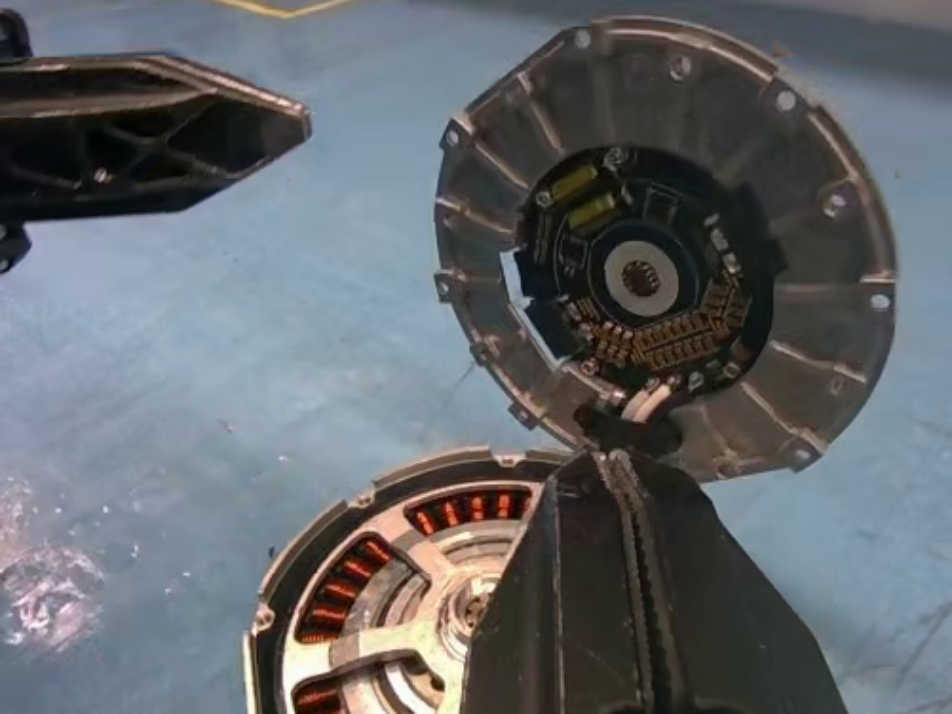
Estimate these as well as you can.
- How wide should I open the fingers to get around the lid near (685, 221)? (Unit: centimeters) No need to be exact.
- Close to 8 centimeters.
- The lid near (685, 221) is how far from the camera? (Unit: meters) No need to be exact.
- It's roughly 0.13 meters from the lens.
